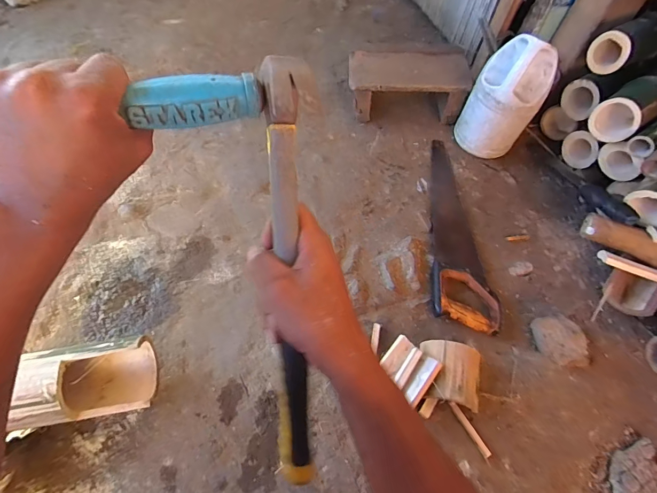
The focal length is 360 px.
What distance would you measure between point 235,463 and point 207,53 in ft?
4.11

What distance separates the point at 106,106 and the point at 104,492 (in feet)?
1.97

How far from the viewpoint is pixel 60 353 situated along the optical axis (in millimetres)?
556

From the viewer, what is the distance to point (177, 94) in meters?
0.23

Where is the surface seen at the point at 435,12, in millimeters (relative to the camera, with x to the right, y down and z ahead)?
(378, -825, 1286)

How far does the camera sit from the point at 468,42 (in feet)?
3.73

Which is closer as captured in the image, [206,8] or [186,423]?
[186,423]

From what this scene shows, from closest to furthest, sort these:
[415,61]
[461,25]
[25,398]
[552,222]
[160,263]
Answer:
[25,398] → [160,263] → [552,222] → [415,61] → [461,25]

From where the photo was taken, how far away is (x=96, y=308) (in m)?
0.71

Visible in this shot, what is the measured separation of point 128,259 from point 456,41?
1178 millimetres

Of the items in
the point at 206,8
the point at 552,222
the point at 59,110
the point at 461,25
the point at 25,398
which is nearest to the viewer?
the point at 59,110

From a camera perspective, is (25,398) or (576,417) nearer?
(25,398)

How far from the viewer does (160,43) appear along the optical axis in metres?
1.24

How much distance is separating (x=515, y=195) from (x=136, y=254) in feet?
2.93

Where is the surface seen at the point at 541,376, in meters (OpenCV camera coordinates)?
(0.382, 0.233, 0.654)

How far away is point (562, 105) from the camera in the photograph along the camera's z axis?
2.998ft

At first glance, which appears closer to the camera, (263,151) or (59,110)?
(59,110)

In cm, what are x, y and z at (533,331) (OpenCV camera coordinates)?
(39.7, 16.5, 70.3)

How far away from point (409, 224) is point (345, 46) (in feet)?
2.58

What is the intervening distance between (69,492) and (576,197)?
3.852ft

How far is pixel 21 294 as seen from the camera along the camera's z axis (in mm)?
210

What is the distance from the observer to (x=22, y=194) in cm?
21.0

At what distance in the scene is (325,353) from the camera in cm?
25.0
